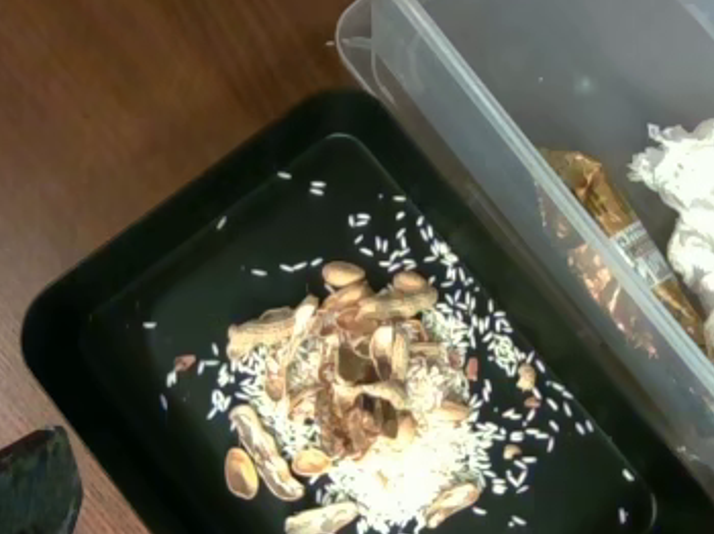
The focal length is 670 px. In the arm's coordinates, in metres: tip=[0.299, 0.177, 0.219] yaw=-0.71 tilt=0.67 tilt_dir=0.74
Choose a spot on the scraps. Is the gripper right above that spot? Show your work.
Scraps: pixel (351, 392)
Spot straight below the gripper: (359, 397)
Gap right in the picture ≈ -0.003 m
Gap up in the picture ≈ 0.002 m
Picture right, in the arm's axes = (cos(yaw), sin(yaw)) = (cos(-0.71), sin(-0.71)) = (0.758, -0.652)
Picture up, in the arm's axes = (-sin(yaw), cos(yaw)) = (0.652, 0.758)
Move = gap right × picture right + gap up × picture up = -0.003 × (0.758, -0.652) + 0.002 × (0.652, 0.758) = (-0.001, 0.003) m
Target = tip + move = (0.299, 0.177) + (-0.001, 0.003) = (0.298, 0.180) m
Distance to move = √((-0.001)² + 0.003²) = 0.003 m
Lined up (within 0.02 m)? 0.003 < 0.02, so yes
